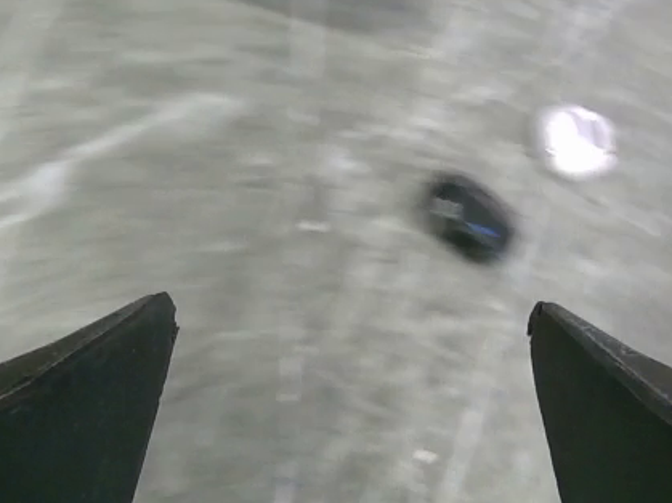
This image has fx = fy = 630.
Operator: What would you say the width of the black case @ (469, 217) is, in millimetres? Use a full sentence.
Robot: For the black case @ (469, 217), the width is 37 mm.
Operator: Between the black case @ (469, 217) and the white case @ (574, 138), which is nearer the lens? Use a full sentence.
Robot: Looking at the white case @ (574, 138) and the black case @ (469, 217), what sits nearer the lens is the black case.
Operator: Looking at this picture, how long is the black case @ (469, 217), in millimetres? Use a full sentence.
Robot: Based on the photo, the length of the black case @ (469, 217) is estimated at 60 mm.
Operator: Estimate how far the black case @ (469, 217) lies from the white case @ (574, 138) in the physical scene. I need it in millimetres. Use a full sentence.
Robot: A straight line from the white case @ (574, 138) to the black case @ (469, 217) would be 109 mm long.
